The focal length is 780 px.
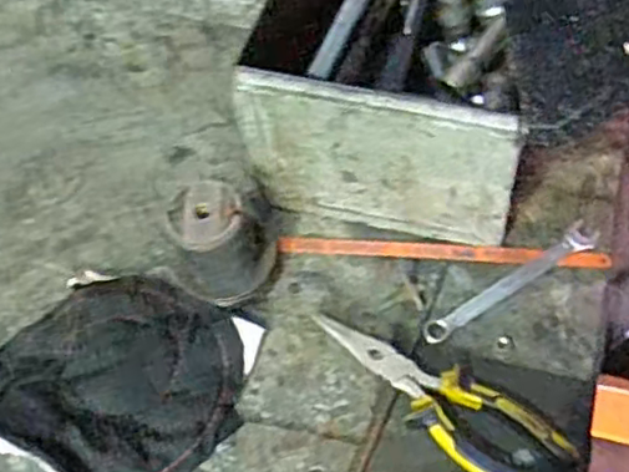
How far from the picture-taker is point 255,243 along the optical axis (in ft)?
1.978

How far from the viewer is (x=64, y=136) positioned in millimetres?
696

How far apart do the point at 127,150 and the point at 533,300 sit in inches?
13.94

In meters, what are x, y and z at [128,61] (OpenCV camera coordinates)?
(-0.159, -0.153, 0.730)

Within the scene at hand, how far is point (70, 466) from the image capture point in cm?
51.4

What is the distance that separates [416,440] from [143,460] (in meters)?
0.174

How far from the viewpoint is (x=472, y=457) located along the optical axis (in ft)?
1.603

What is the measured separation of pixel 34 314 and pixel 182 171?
0.156m

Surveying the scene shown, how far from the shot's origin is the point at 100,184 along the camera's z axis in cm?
66.2

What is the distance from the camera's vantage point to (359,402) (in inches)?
21.03

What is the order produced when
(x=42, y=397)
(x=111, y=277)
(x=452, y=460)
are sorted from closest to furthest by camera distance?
(x=452, y=460)
(x=42, y=397)
(x=111, y=277)

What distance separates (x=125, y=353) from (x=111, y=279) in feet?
0.218

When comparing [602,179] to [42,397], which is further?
[602,179]

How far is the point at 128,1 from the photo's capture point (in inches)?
30.35

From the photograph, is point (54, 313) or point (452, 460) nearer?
point (452, 460)

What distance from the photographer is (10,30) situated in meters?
0.767

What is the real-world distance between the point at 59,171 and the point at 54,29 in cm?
16.3

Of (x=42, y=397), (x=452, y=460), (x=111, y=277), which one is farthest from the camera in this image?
(x=111, y=277)

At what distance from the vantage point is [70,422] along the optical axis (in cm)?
53.2

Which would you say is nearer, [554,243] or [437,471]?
[437,471]

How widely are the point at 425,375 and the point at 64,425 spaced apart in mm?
233

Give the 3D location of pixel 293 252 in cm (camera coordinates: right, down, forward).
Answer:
(-1.4, 1.3, 59.9)

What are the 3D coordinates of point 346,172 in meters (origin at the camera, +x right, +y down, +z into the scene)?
(0.025, -0.044, 0.554)
